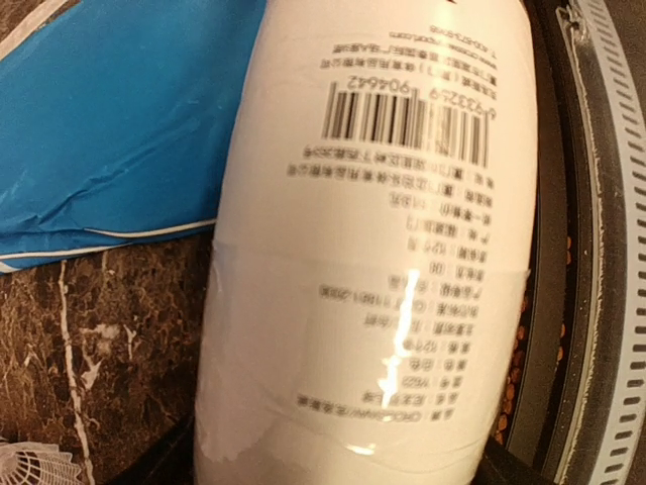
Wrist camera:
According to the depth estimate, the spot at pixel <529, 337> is 147 mm from the camera.
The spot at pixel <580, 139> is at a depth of 162 mm.
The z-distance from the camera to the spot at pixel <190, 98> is 160 mm.
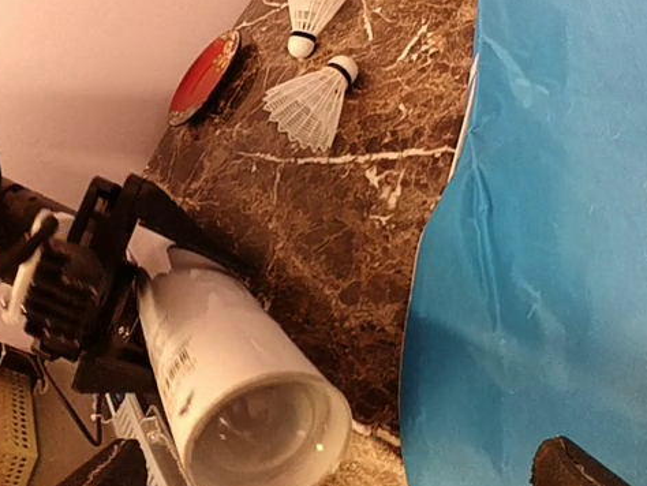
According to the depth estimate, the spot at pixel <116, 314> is 243 mm from the camera.
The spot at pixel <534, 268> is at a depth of 193 mm.
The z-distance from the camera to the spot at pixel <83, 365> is 218 mm.
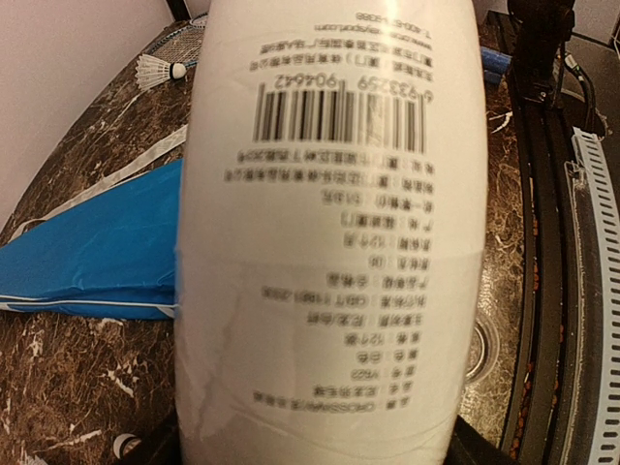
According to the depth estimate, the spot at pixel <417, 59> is 50 mm from the camera.
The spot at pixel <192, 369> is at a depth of 57 mm.
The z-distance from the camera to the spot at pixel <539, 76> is 347 mm.
